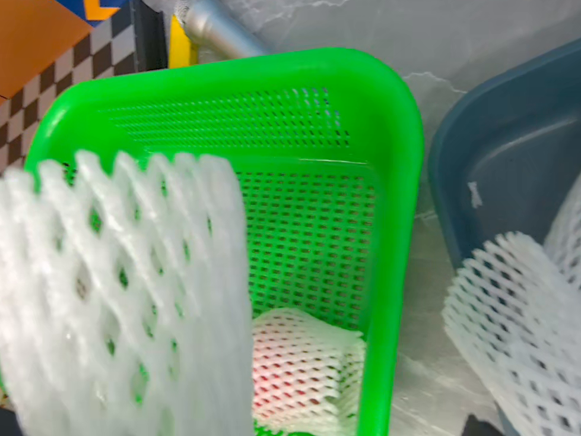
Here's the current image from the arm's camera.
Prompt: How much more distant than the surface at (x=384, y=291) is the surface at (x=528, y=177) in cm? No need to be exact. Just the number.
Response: 6

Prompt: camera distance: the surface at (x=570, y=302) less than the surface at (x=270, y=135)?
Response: yes

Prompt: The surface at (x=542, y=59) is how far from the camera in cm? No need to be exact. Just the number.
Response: 22

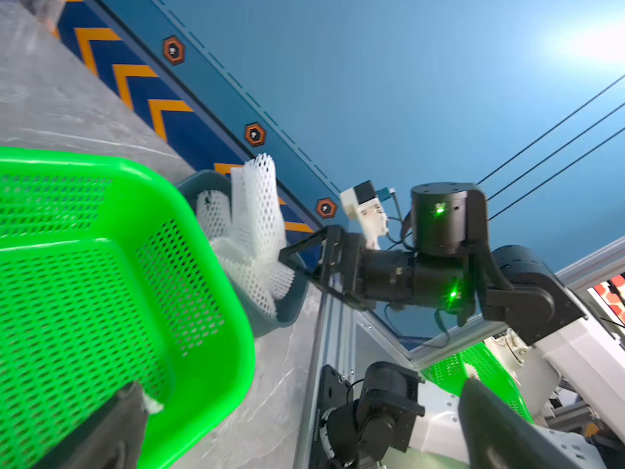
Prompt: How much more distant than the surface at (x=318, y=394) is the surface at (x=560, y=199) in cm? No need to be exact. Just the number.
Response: 8

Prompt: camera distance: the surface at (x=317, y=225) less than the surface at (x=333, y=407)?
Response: no

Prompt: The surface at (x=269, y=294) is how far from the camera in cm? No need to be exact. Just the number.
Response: 45

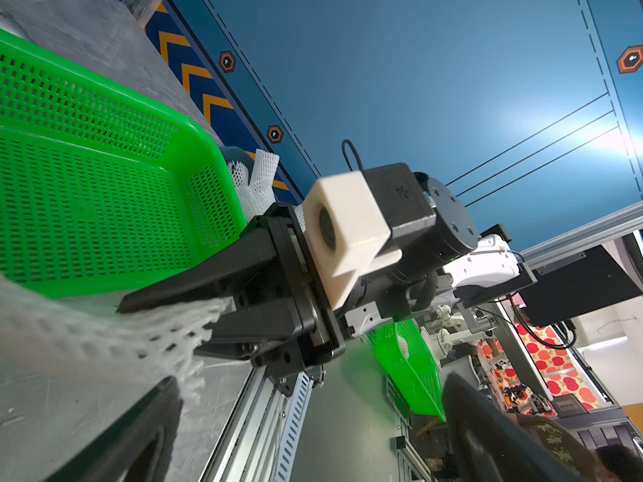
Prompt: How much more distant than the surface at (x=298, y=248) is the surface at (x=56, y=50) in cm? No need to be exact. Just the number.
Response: 22

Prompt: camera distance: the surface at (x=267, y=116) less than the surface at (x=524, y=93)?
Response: no

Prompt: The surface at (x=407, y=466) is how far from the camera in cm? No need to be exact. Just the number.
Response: 75

